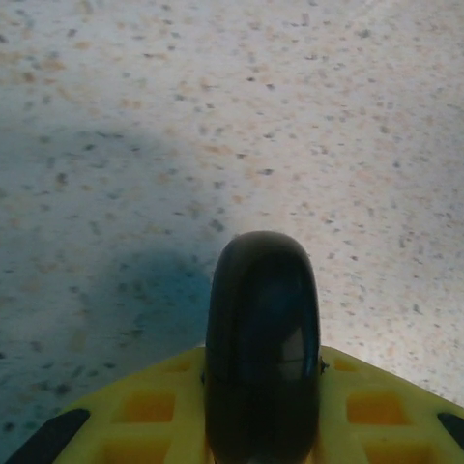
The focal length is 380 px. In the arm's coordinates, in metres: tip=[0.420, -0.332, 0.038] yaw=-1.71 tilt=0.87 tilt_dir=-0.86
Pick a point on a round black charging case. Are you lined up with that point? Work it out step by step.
Round black charging case: pixel (262, 329)
Going straight down, the gripper lands at: (212, 355)
Gap right in the image ~ -0.018 m (measured parallel to the ground, though from here the point appears right of the landing spot)
Gap up in the image ~ 0.014 m
Image right, in the arm's axes = (cos(yaw), sin(yaw)) = (cos(-1.71), sin(-1.71)) = (-0.139, -0.990)
Image up, in the arm's axes = (-sin(yaw), cos(yaw)) = (0.990, -0.139)
Move = gap right * image right + gap up * image up = -0.018 * (-0.139, -0.990) + 0.014 * (0.990, -0.139) = (0.016, 0.016) m
Target = tip + move = (0.420, -0.332) + (0.016, 0.016) = (0.436, -0.316) m
Distance to move = sqrt(0.016**2 + 0.016**2) = 0.023 m
Lined up (within 0.02 m)? 0.023 >= 0.02, so no
